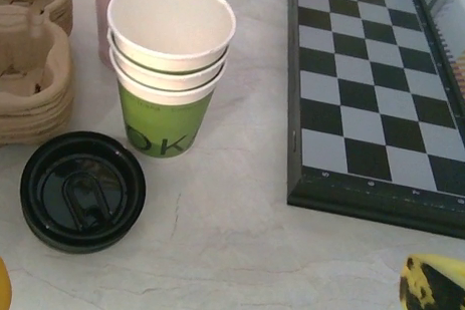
Let me know whether the loose black lid exceeds 200 millimetres in width. (Y/N)
N
Hey, which is nearer the camera, the chessboard or the loose black lid? Answer in a sentence.
Of the two, the chessboard and the loose black lid, the one nearest the camera is the loose black lid.
